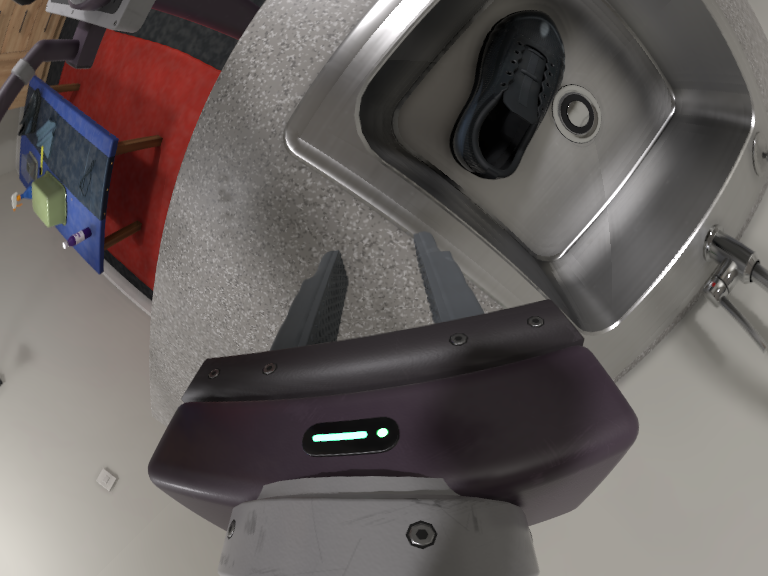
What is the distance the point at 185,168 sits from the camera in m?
0.227

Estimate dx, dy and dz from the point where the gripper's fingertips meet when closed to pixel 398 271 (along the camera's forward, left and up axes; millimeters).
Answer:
(82, -16, -4)

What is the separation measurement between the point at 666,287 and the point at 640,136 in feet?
0.854

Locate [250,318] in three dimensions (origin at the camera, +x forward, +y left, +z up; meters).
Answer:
(0.311, 0.154, -0.035)

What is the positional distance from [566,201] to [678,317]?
251 mm

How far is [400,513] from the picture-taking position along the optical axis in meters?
0.030

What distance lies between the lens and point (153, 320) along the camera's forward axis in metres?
0.335

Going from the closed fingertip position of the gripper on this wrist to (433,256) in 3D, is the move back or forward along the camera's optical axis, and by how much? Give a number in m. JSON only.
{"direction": "back", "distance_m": 0.046}

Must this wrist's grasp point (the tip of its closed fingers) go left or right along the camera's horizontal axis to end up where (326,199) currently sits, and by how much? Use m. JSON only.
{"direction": "left", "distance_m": 0.047}

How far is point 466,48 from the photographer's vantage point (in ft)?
0.927

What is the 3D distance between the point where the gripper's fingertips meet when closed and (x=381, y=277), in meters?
0.087

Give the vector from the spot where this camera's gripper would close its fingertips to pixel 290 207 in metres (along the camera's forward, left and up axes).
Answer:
(0.059, 0.081, 0.053)

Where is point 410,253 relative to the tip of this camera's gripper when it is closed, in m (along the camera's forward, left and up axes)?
(0.072, -0.026, 0.012)

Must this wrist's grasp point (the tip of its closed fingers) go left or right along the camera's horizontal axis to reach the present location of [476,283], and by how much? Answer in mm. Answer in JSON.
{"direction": "right", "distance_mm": 89}

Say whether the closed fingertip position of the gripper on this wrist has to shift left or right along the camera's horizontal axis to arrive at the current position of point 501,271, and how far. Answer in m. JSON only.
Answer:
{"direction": "right", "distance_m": 0.112}

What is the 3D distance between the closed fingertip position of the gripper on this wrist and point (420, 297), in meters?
0.105

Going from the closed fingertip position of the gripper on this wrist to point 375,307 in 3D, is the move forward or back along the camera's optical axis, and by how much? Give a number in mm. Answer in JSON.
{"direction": "forward", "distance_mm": 104}

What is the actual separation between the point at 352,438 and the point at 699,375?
0.451 meters

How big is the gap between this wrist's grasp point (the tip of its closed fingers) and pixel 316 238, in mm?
97

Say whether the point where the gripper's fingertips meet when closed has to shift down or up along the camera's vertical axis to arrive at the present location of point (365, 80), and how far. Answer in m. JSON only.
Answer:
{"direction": "up", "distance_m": 0.142}
